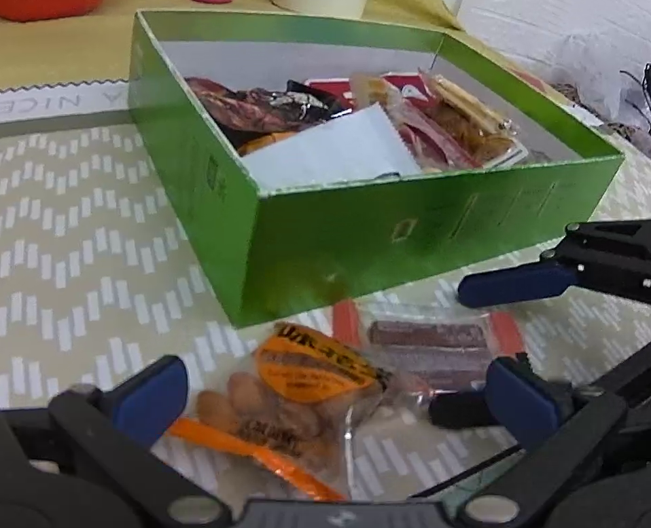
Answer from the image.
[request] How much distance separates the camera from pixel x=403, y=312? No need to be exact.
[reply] 24 centimeters
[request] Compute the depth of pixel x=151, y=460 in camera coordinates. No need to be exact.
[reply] 7 centimeters
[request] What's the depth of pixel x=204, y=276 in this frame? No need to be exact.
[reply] 22 centimeters
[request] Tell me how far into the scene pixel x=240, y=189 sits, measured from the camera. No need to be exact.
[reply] 17 centimeters
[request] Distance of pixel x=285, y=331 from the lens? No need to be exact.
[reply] 16 centimeters
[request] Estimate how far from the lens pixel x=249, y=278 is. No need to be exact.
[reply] 19 centimeters
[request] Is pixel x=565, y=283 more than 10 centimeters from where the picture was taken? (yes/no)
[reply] yes
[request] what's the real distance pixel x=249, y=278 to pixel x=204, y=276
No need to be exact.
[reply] 4 centimeters
